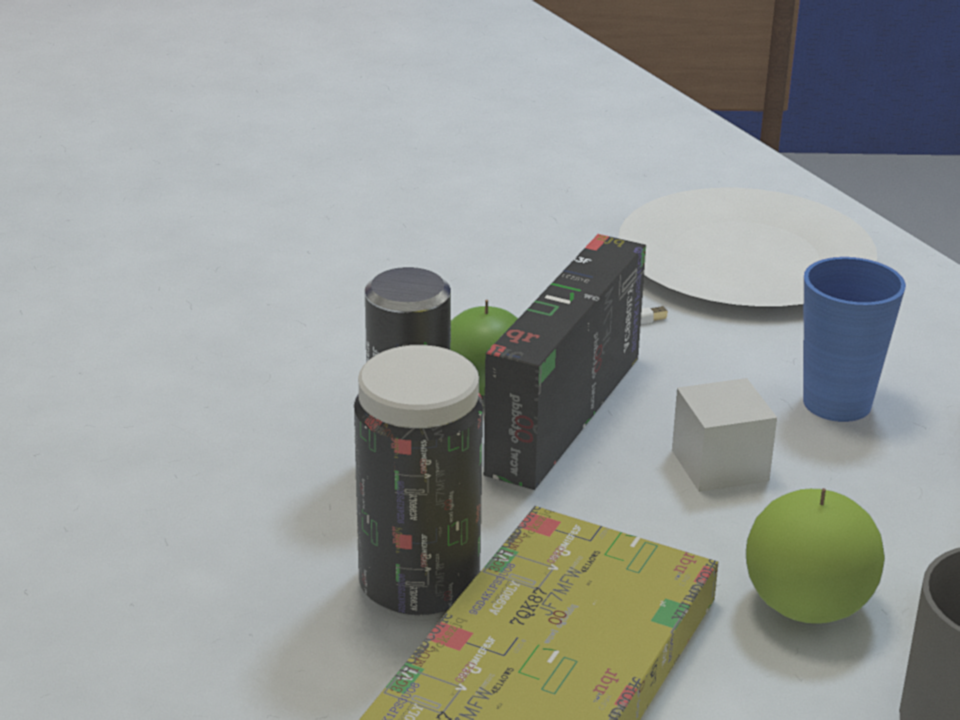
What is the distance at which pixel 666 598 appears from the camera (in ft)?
3.22

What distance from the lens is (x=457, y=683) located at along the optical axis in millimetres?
919

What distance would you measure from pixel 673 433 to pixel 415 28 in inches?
31.65

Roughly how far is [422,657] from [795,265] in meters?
0.57

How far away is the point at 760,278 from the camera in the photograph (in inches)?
53.53

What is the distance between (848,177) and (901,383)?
99.80 inches

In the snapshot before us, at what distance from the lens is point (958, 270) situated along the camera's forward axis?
1384 mm

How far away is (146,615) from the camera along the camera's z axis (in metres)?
1.01

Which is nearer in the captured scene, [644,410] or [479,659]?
[479,659]

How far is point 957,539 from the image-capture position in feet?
3.55

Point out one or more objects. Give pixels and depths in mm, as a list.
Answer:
- plate (741, 243): 1410 mm
- block (723, 434): 1103 mm

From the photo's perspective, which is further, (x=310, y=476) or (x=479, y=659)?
(x=310, y=476)

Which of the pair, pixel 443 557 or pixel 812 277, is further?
pixel 812 277

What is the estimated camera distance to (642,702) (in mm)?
934

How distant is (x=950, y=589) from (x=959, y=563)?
0.02m

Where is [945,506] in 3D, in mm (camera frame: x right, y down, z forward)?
(295, 93, 1111)

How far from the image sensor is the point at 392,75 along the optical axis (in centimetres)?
171.6

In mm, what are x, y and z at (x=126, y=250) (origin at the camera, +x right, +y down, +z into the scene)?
(-281, -87, 1394)
